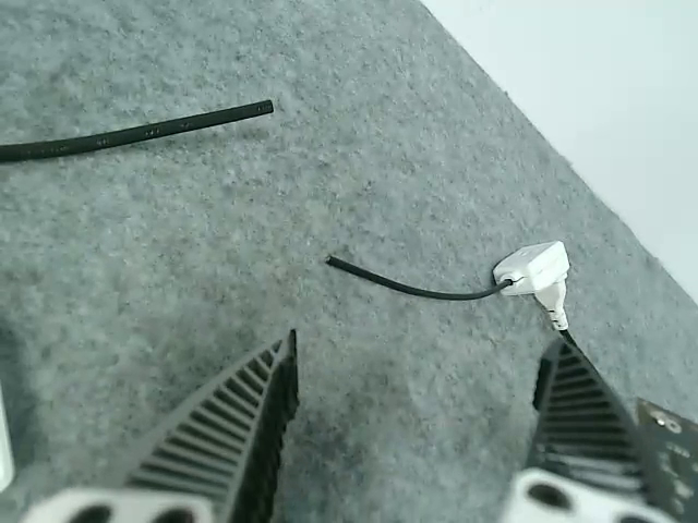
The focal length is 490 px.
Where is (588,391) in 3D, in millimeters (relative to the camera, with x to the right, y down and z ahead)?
(48, 26, 99)

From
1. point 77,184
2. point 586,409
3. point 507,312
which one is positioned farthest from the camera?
point 507,312

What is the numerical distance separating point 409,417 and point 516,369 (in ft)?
0.320

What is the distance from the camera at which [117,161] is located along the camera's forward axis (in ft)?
0.599

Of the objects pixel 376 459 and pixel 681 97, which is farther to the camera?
pixel 681 97

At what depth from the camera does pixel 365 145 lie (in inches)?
11.05

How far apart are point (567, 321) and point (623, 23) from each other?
0.750 feet

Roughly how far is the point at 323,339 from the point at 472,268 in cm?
12.9

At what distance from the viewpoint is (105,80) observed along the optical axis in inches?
7.54

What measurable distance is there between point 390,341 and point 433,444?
0.051 metres

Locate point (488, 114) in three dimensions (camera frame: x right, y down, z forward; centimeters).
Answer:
(11.3, -11.8, 39.3)

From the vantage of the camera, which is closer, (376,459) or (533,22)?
(376,459)

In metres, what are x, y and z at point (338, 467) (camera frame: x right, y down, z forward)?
(-0.003, 0.081, 0.194)

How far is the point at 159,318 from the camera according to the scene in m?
0.172

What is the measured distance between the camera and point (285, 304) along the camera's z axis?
206 mm

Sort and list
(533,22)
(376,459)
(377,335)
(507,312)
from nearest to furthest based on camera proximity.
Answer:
(376,459)
(377,335)
(507,312)
(533,22)

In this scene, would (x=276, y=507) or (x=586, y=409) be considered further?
(x=276, y=507)

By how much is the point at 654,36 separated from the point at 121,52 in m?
0.374

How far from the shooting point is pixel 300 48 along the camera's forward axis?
27.5 centimetres

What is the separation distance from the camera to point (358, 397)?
0.697 feet

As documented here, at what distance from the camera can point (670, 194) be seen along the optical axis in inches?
17.98

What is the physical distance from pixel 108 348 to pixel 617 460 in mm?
143

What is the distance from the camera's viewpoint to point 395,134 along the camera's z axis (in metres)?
0.303
